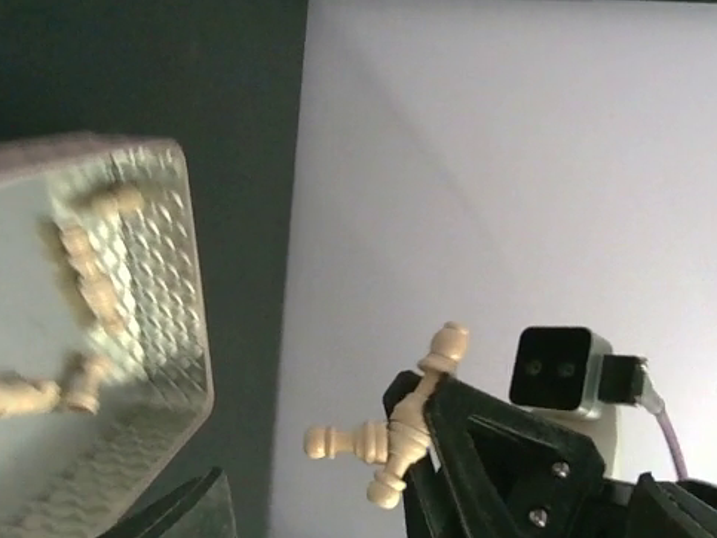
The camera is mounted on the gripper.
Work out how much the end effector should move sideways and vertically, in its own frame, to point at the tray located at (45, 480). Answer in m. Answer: Left 0.201 metres, down 0.138 metres
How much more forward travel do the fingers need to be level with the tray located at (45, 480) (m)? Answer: 0.155 metres
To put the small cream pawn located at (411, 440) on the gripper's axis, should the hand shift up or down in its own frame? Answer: Down
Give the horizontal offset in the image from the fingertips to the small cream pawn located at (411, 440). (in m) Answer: Left 0.008 metres
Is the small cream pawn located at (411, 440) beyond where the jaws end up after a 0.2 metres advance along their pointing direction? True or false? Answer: False
